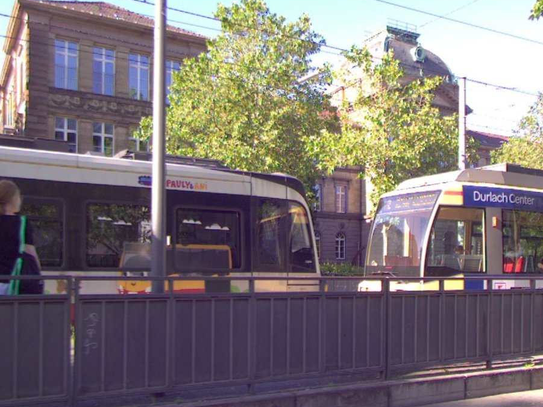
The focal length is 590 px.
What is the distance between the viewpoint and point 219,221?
48.5ft

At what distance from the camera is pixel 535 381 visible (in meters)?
6.32

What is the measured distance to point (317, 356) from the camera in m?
5.09

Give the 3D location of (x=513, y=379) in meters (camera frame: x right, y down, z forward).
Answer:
(2.60, 1.80, 6.14)

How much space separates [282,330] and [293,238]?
26.7 feet

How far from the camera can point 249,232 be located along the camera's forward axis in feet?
41.9

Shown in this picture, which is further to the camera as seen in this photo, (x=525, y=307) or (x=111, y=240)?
(x=111, y=240)

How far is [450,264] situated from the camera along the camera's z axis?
11519 millimetres

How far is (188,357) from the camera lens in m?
4.60

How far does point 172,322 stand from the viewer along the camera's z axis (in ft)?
14.9

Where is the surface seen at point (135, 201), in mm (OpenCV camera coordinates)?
(-2573, -30, 11465)

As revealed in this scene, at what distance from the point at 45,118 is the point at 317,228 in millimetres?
27170

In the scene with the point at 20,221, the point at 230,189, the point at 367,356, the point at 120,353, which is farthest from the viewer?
the point at 230,189

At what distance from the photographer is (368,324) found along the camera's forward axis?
5.49m

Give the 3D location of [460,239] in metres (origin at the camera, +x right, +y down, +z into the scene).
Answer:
(4.74, 0.87, 14.67)

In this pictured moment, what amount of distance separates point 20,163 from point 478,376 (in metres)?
8.33

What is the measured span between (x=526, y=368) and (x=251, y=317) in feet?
11.1

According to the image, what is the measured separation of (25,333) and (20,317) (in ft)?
0.44

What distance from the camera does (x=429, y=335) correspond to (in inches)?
228

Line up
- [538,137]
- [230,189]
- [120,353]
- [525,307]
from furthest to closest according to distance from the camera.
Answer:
[538,137] → [230,189] → [525,307] → [120,353]

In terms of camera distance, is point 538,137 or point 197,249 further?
point 538,137

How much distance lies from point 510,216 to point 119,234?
9.94m

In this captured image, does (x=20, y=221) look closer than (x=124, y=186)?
Yes
